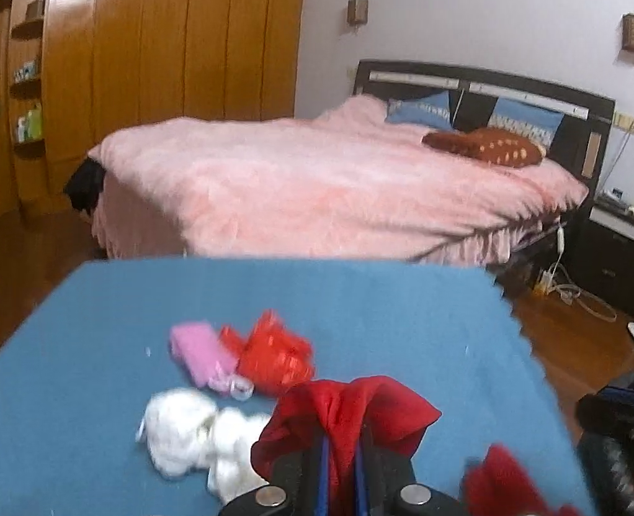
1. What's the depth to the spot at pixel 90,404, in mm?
259 mm
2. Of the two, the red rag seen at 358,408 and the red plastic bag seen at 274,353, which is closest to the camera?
the red rag
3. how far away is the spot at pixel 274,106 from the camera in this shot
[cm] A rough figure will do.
342 cm
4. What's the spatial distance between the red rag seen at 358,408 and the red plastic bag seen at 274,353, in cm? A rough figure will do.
18 cm
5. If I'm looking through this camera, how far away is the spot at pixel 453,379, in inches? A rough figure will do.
12 in
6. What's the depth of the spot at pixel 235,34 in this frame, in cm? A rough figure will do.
286 cm
